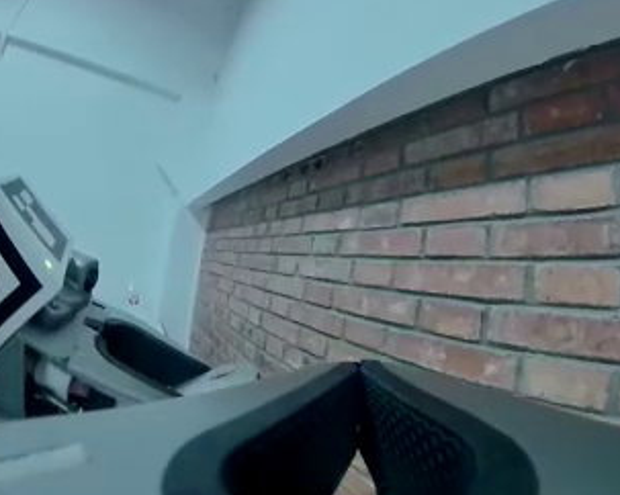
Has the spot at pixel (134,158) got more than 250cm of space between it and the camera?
no
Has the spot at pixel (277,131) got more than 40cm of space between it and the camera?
yes
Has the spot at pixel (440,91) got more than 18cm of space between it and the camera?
yes
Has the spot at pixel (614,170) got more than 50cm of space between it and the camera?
no
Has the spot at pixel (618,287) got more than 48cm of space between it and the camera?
no
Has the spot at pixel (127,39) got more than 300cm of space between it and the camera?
no
